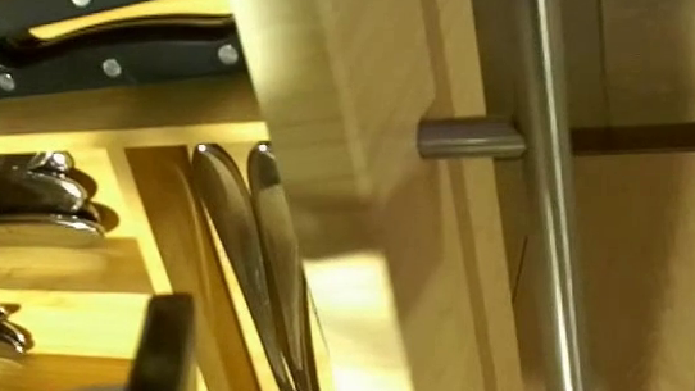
> For this image, determine the depth of the surface at 191,190.
31.0 cm
> For this image, determine the depth of the surface at 107,155.
31.2 cm
> For this image, determine the depth of the surface at 666,389.
71.4 cm
> For this image, determine the depth of the surface at 222,286.
33.4 cm
